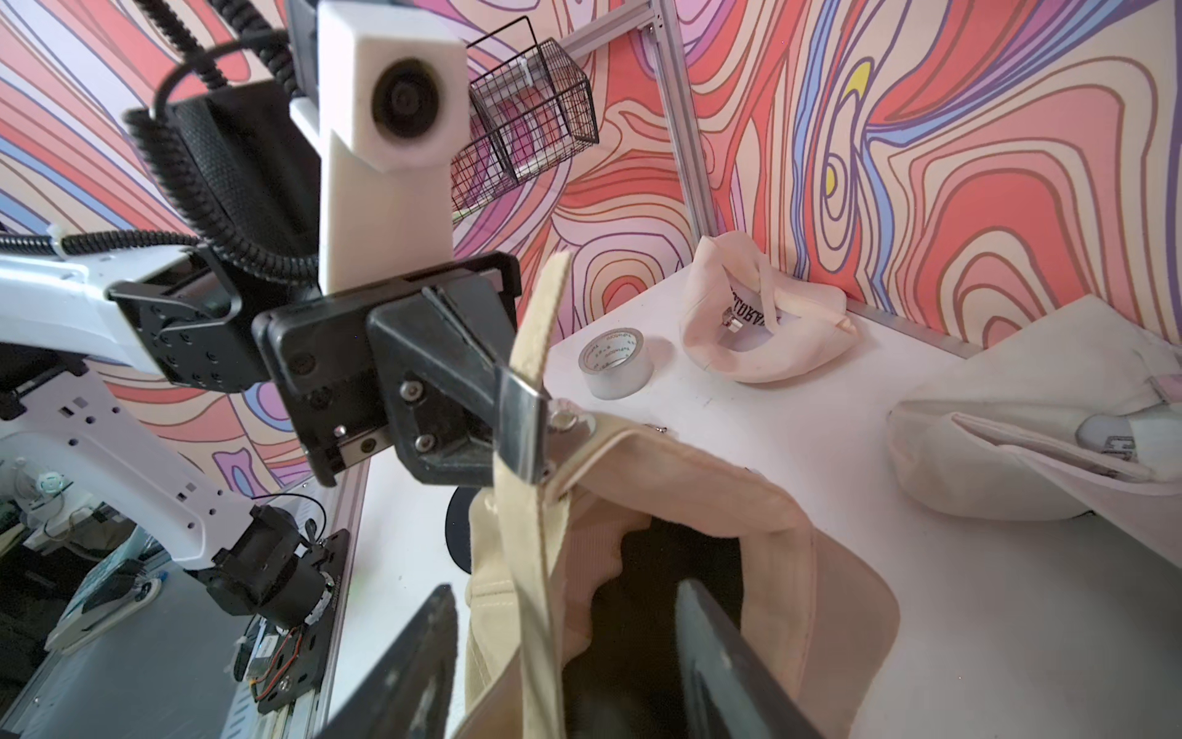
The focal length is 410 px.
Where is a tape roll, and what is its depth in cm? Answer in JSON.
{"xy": [613, 360], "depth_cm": 60.7}
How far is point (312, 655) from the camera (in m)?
0.452
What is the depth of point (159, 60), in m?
0.499
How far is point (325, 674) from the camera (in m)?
0.442
